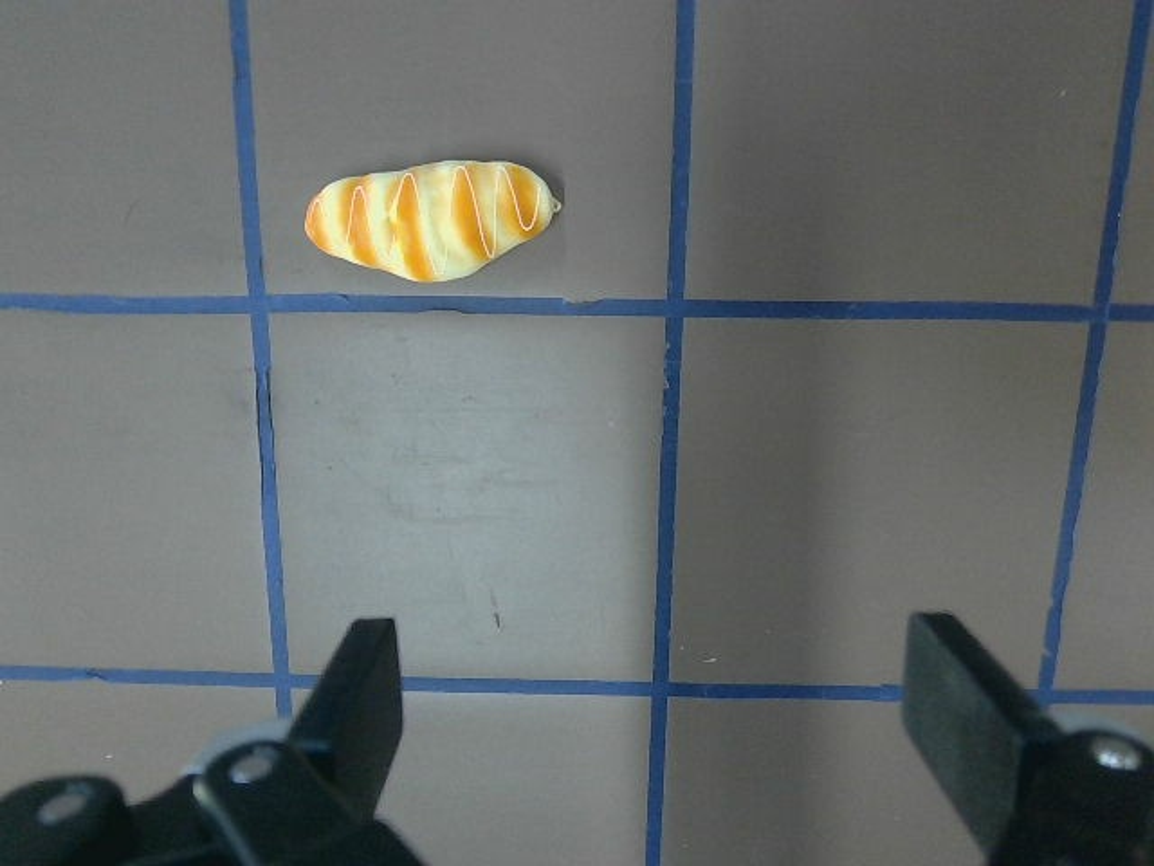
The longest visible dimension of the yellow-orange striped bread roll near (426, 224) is 13.3 cm.
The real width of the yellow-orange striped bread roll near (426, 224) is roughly 6.0 cm.
